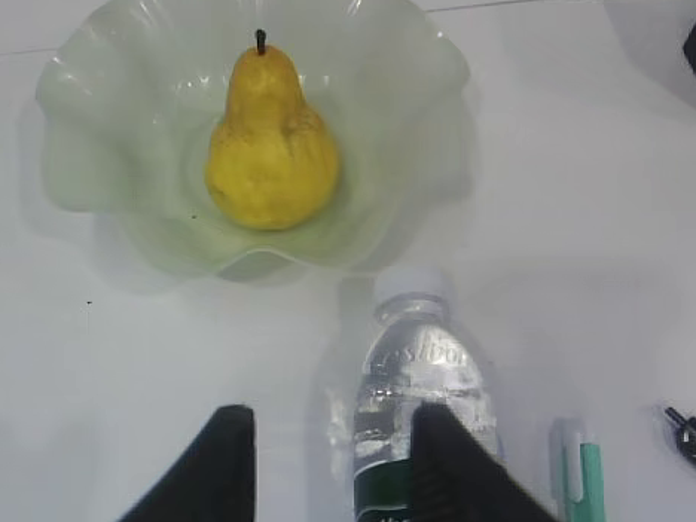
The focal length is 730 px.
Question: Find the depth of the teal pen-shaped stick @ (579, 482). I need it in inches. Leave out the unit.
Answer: 12.3

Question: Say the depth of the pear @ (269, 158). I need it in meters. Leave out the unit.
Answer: 0.339

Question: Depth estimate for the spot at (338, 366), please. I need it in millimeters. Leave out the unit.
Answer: 350

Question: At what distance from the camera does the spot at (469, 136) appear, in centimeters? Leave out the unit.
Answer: 43.4

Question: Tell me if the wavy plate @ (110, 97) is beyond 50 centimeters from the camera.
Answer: Nope.

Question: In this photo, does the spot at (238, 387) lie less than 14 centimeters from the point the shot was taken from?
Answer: Nope.

